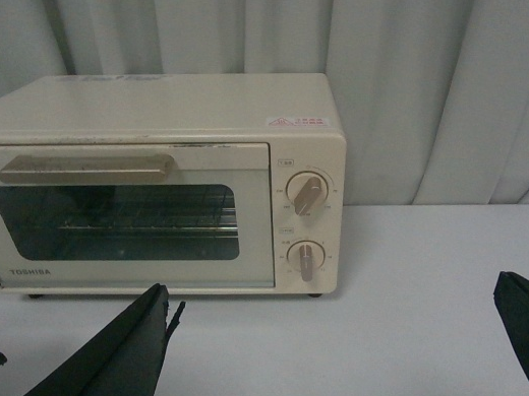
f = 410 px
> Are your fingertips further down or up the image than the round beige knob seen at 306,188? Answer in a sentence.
In the image, the fingertips appear further down.
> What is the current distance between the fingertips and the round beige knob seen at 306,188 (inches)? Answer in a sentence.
The Euclidean distance from the gripper fingertips to the round beige knob seen at 306,188 is 9.8 in.
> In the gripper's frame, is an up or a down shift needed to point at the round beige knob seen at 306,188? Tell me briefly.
The gripper should go down.
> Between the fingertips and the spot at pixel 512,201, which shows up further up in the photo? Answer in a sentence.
The spot at pixel 512,201 is further up in the photo.
